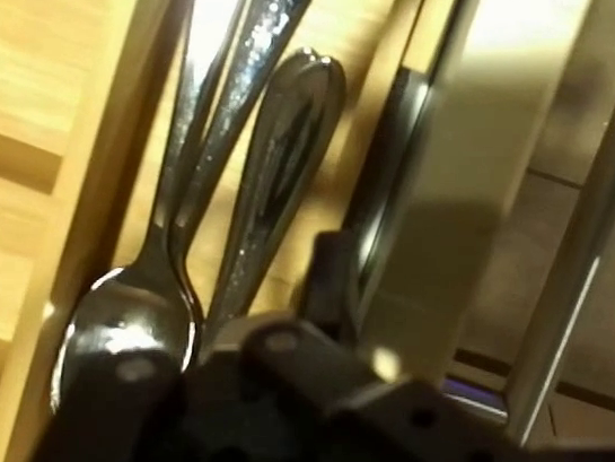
* **distance from camera to the surface at (165,390):** 109 mm.
* **sensor-to-surface at (16,127) distance:** 243 mm.
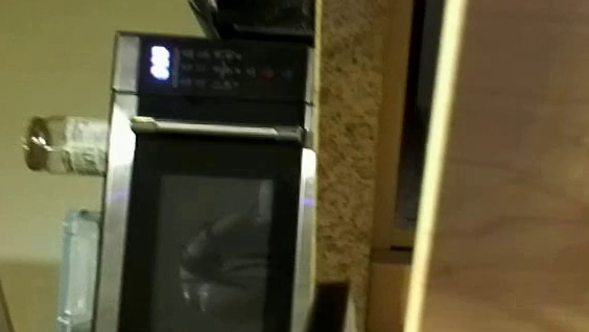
* **distance from camera to the surface at (302,222):** 983 mm.
* **sensor-to-surface at (379,261) distance:** 531 mm.
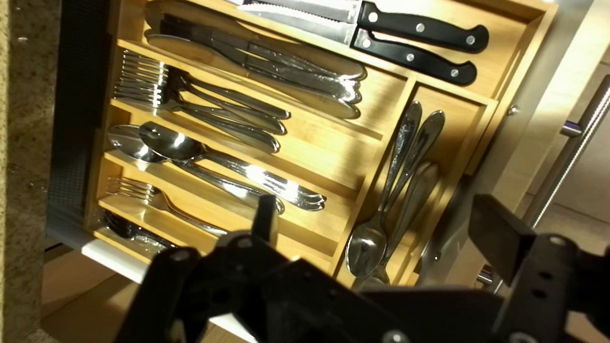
* **distance from camera to the surface at (489,236):** 144 mm.
* **sensor-to-surface at (343,143) distance:** 336 mm.
